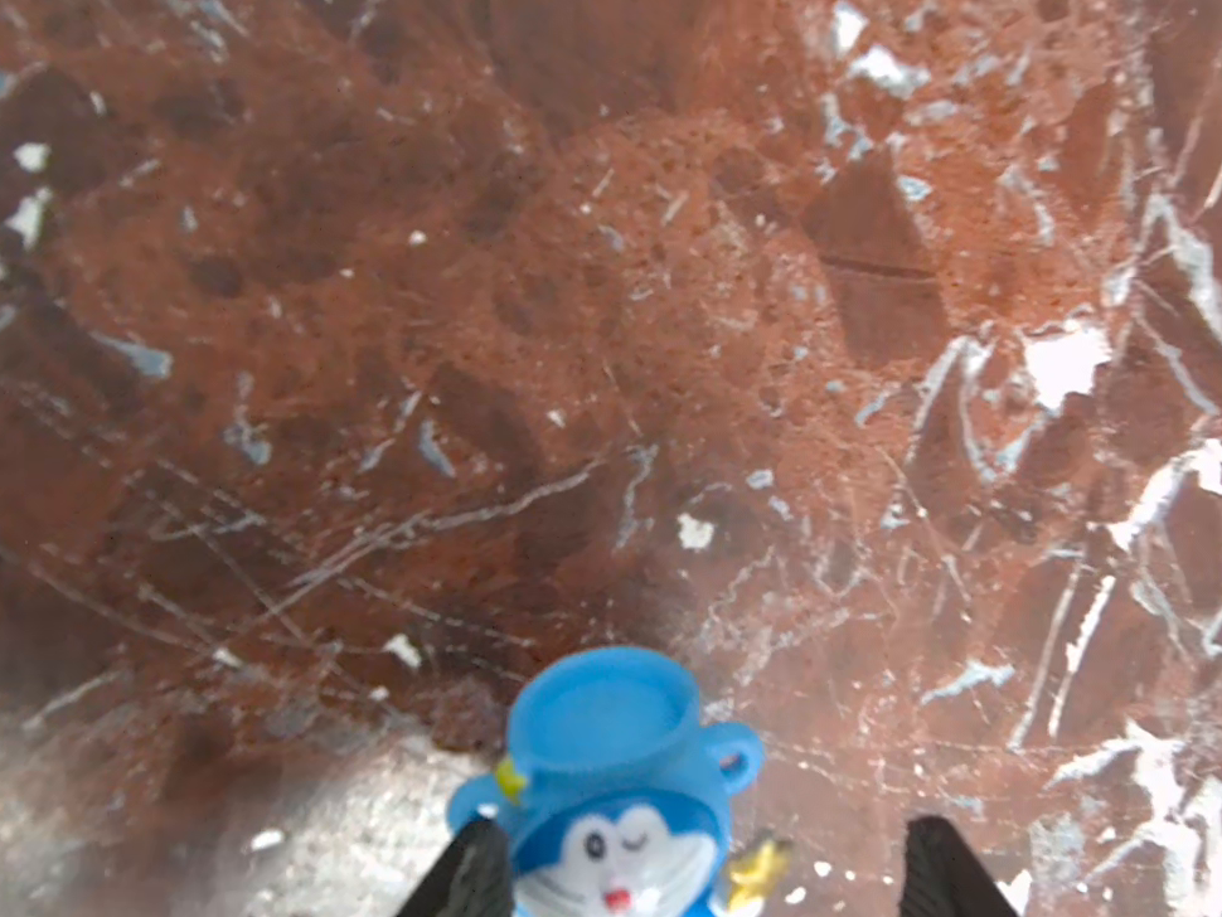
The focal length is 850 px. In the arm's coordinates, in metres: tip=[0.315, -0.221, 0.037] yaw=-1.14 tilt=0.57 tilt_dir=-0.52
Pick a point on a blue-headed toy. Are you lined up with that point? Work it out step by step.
Blue-headed toy: at (612, 784)
Where the gripper would land: (687, 860)
Offset right in the image ≈ -0.007 m
Offset up in the image ≈ 0.007 m
Image right, in the arm's axes = (cos(yaw), sin(yaw)) = (cos(-1.14), sin(-1.14)) = (0.418, -0.909)
Image up, in the arm's axes = (-sin(yaw), cos(yaw)) = (0.909, 0.418)
Move = offset right × image right + offset up × image up = -0.007 × (0.418, -0.909) + 0.007 × (0.909, 0.418) = (0.003, 0.009) m
Target = tip + move = (0.315, -0.221) + (0.003, 0.009) = (0.318, -0.212) m
Length of the move = √(0.003² + 0.009²) = 0.009 m
Lined up (within 0.02 m)? 0.009 < 0.02, so yes
